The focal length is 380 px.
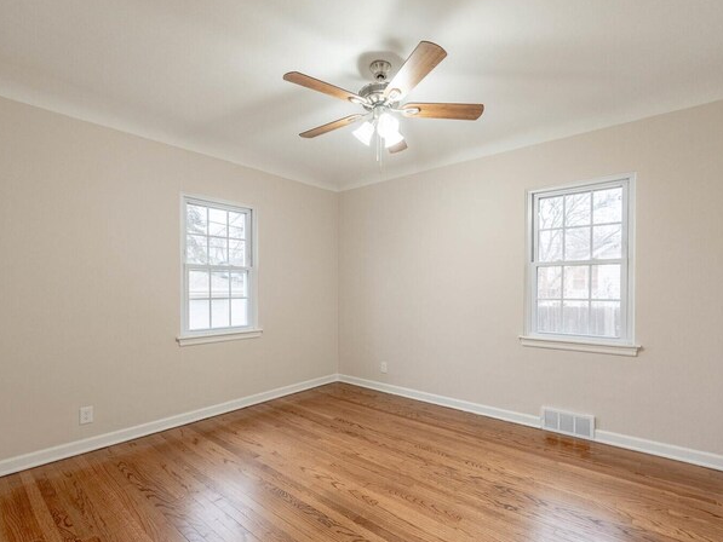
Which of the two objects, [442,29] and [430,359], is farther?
[430,359]

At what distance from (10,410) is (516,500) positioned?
328 centimetres

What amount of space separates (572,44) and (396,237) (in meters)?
2.50

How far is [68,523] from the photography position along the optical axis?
6.37 ft

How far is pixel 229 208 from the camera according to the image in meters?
3.85

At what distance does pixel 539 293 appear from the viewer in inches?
134

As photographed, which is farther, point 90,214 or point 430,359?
point 430,359

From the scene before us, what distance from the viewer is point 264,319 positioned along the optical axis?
13.4 ft

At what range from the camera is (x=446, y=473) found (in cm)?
247

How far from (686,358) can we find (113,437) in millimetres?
4317

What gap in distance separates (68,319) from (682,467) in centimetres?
446

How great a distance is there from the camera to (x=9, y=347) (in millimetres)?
2484

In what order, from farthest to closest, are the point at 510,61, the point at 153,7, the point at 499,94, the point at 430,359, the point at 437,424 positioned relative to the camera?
1. the point at 430,359
2. the point at 437,424
3. the point at 499,94
4. the point at 510,61
5. the point at 153,7

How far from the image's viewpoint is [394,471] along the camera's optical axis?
251cm

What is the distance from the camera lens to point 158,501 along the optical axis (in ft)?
7.02

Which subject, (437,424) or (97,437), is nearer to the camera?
(97,437)

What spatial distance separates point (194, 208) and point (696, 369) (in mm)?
4261

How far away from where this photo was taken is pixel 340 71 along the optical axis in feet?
7.85

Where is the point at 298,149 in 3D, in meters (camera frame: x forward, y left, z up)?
(3.76, 0.63, 1.21)

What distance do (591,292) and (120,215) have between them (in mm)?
3917

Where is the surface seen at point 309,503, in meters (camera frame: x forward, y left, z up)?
(2.12, 0.30, -1.33)

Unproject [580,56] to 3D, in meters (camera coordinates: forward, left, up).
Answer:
(2.25, -1.30, 1.27)

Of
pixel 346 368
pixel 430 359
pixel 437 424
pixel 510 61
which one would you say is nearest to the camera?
pixel 510 61
